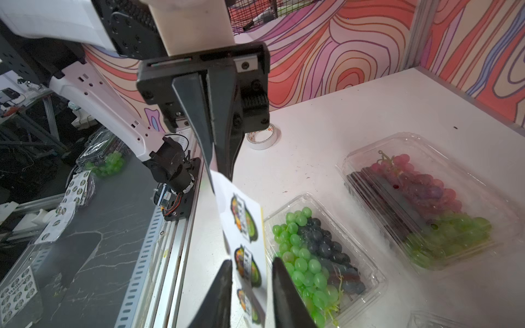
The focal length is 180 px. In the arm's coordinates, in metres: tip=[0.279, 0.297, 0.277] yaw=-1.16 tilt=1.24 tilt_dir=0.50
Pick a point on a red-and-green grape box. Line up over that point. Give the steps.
Red-and-green grape box: pixel (420, 204)
Spot straight below the gripper: (254, 268)
Offset right in the picture ≈ 0.217 m
Offset up in the picture ≈ 0.130 m
Picture right, in the arm's axes = (cos(yaw), sin(yaw)) = (cos(-1.16), sin(-1.16)) = (0.399, -0.917)
Picture up, in the arm's axes = (-sin(yaw), cos(yaw)) = (0.917, 0.399)
Move = offset right · picture right + offset up · picture up = 0.217 · (0.399, -0.917) + 0.130 · (0.917, 0.399) = (0.206, -0.147) m
Target = tip + move = (0.279, 0.297) + (0.206, -0.147) = (0.485, 0.150) m
Length of the move = √(0.206² + (-0.147)²) = 0.253 m
Lined up already (within 0.02 m)? 0.253 ≥ 0.02, so no
